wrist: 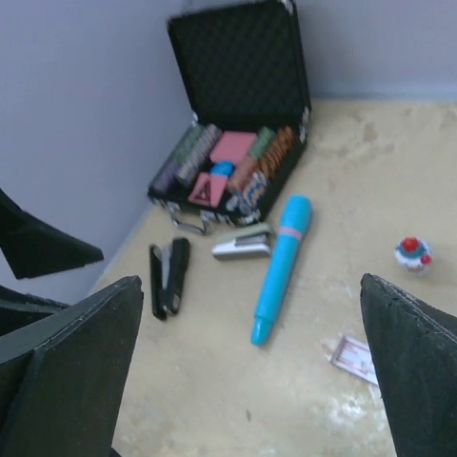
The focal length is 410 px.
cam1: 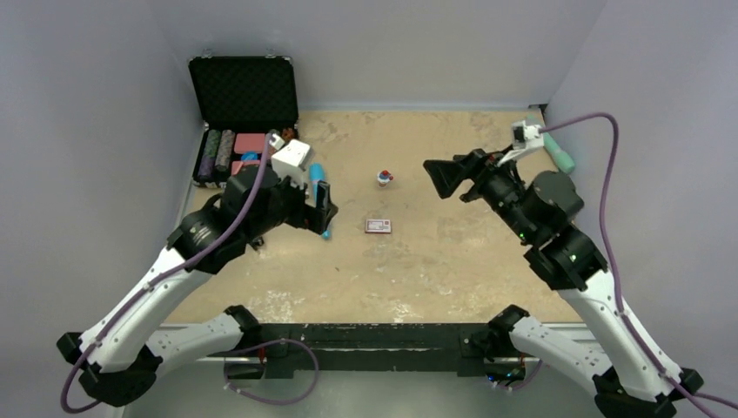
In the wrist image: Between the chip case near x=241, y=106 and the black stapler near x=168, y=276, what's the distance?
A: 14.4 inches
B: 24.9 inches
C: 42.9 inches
A
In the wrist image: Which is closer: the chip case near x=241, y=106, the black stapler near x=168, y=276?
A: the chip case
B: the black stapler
B
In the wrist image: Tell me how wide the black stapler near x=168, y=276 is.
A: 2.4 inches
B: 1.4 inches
A
